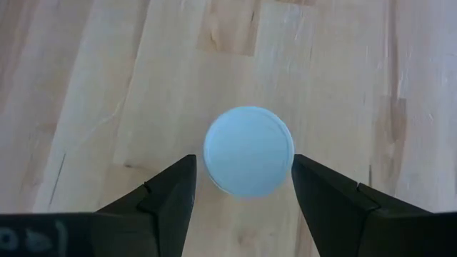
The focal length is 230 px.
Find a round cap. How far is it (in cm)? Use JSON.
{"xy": [248, 150], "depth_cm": 8.9}
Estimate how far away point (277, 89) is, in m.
0.17
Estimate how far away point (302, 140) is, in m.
0.16
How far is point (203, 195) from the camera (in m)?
0.15
